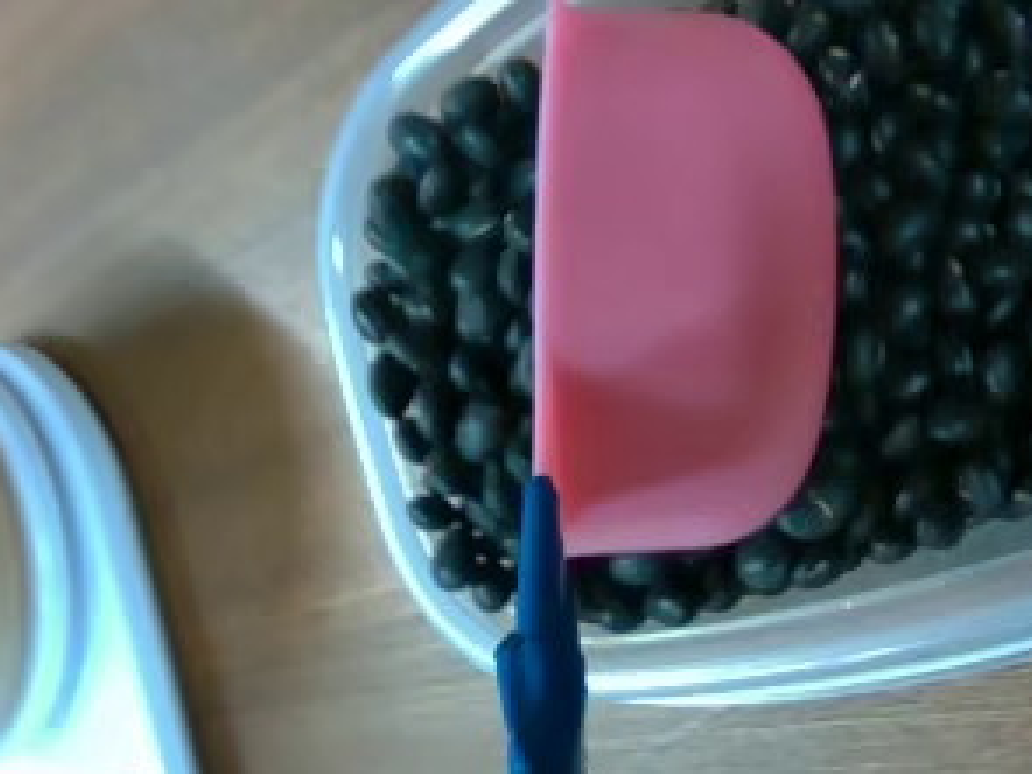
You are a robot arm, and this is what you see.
Prompt: Please estimate the real-world length of the pink scoop, taking its longest visible dimension. Report lengths in cm. Answer in JSON.
Response: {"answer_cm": 6.7}

Prompt: The pink scoop width? Report lengths in cm. Answer in JSON.
Response: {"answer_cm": 3.7}

